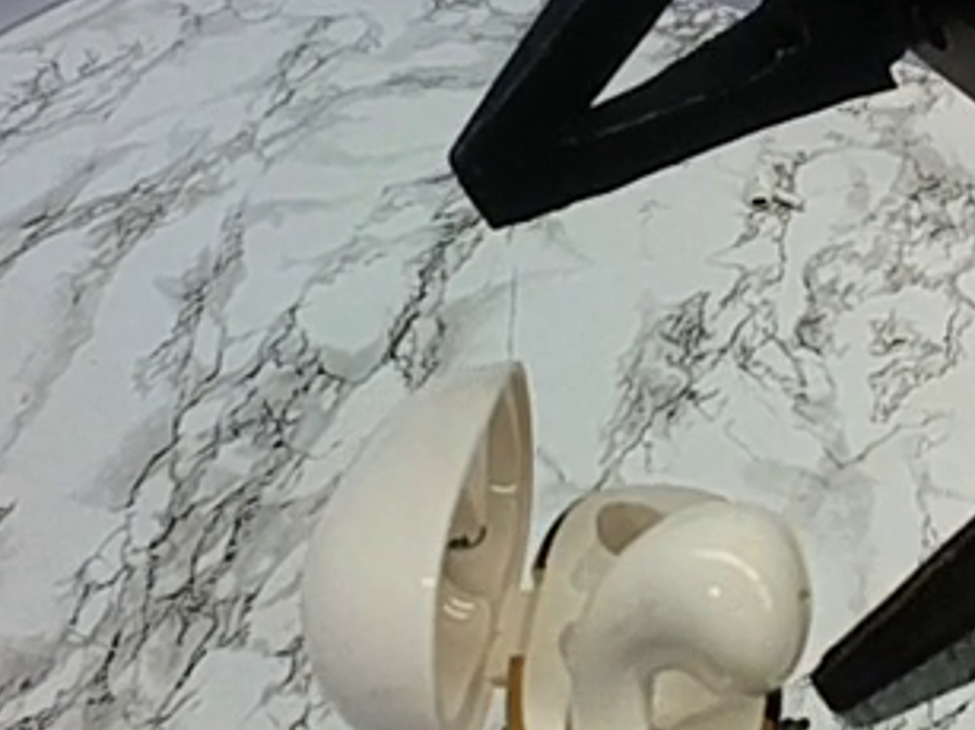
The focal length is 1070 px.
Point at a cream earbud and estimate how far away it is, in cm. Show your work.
Pixel: (709, 591)
Opposite edges: (573, 665), (805, 567)
Apparent size = √((805 − 573)² + (665 − 567)²) = 252 px
True size ≈ 1.9 cm
Distance = focal length × true size / apparent size = 1070 × 1.9 / 252 = 8.1 cm
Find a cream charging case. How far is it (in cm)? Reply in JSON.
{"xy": [433, 620], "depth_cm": 7.1}
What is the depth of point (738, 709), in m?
0.077
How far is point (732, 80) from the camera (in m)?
0.158
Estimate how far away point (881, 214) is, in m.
0.549
